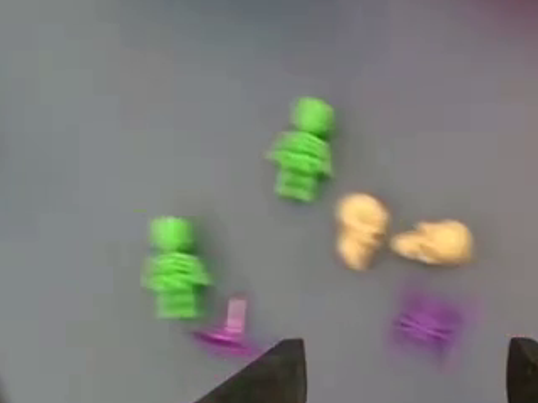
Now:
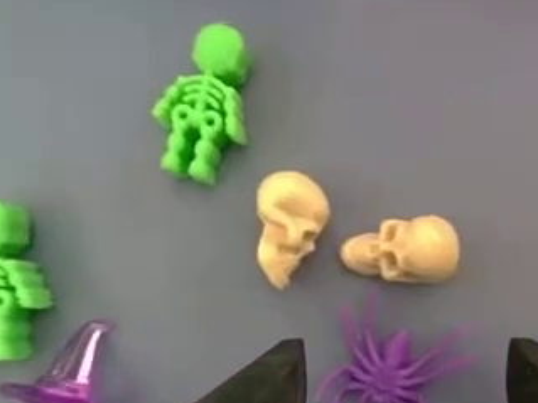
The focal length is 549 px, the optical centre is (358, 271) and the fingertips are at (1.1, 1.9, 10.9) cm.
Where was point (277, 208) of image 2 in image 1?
[355, 218]
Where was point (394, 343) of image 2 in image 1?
[430, 304]
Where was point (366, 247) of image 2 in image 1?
[408, 241]
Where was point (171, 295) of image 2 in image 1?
[287, 275]
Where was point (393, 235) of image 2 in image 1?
[425, 233]
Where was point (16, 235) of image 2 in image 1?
[188, 238]
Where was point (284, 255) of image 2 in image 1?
[360, 249]
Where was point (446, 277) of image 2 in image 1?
[463, 261]
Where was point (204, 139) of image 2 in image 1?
[305, 174]
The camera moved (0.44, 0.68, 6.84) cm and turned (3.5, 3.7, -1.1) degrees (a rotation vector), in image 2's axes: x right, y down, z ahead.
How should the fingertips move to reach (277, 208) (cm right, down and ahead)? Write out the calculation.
Match in image 1: (355, 218)
Lens distortion: small
Without the rotation = (355, 218) rotated by (-3.5, -3.7, 1.1) degrees = (320, 251)
Disparity in x = 320 - 277 = 43 px
Pixels from centre = 320 - 358 = -38 px
Depth = (focal length * move right - pixels from centre * move ahead) / disparity = (549 * 0.44 - (-38) * 6.84) / 43 = (241.56 - (-259.92)) / 43 = 501.48 / 43 = 11.7 cm
Right of the camera = (x - centre x) * depth / focal length = (277 - 358) * 11.7 / 549 = -1.7 cm
Down from the camera = (y - centre y) * depth / focal length = (208 - 271) * 11.7 / 549 = -1.3 cm
Offset = (right, down, depth) - fingertips = (-1.7, -1.3, 11.7) - (1.1, 1.9, 10.9) = (-2.8, -3.2, 0.8) cm
Between the fingers? no
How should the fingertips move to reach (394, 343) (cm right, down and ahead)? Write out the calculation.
Match in image 1: (430, 304)
Lens distortion: small
Without the rotation = (430, 304) rotated by (-3.5, -3.7, 1.1) degrees = (394, 339)
Disparity in y = 339 - 343 = -4 px, too small to triangulate
Depth ≈ 11.9 cm
Right of the camera = (x - centre x) * depth / focal length = (394 - 358) * 11.9 / 549 = 0.8 cm
Down from the camera = (y - centre y) * depth / focal length = (343 - 271) * 11.9 / 549 = 1.6 cm
Offset = (right, down, depth) - fingertips = (0.8, 1.6, 11.9) - (1.1, 1.9, 10.9) = (-0.3, -0.3, 1.0) cm
Between the fingers? maybe
